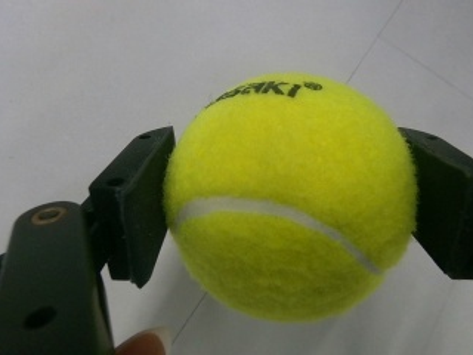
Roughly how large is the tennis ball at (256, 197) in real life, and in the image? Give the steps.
Actual size ≈ 6.7 cm
Edges: (166, 197), (416, 197)
Size in pixels = 416 − 166 = 250 px
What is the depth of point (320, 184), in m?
0.071
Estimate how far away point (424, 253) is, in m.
0.150
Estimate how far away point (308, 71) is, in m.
0.165
